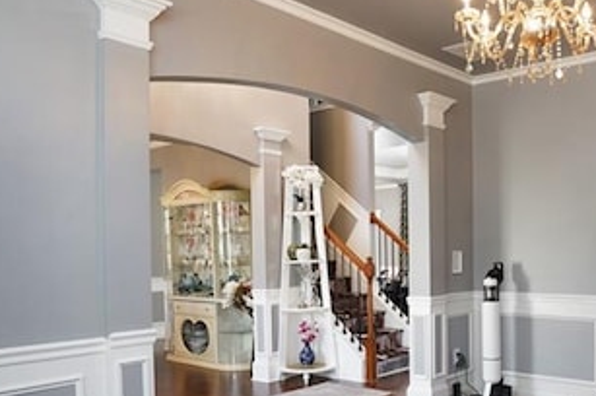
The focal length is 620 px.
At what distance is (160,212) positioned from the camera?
10.4 meters

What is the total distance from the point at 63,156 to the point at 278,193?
3.93 m

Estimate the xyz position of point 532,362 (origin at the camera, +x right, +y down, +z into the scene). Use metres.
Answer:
(1.97, 1.38, 4.86)

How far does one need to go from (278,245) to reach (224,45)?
3.29 metres

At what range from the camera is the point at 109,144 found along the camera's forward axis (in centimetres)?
312

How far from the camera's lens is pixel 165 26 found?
342 centimetres

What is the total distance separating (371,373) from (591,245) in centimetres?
254

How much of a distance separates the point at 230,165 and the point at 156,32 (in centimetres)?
454

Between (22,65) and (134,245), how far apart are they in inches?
35.0

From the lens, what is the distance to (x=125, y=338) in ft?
10.1

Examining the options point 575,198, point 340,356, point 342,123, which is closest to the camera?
point 575,198

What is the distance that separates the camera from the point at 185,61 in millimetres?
3474

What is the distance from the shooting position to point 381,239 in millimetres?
8034

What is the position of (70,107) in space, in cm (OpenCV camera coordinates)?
(-99, -39, 306)

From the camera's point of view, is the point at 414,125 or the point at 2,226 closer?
the point at 2,226

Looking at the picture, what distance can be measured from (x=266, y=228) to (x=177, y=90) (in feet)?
5.16

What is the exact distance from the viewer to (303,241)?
661cm

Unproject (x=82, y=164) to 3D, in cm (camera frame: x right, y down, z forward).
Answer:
(-95, -14, 307)

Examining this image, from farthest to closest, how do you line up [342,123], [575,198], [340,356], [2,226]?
1. [342,123]
2. [340,356]
3. [575,198]
4. [2,226]

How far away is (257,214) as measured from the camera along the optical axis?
6.72 m

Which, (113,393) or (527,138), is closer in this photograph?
(113,393)

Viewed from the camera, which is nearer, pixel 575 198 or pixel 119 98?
pixel 119 98

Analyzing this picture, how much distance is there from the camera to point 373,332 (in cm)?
611
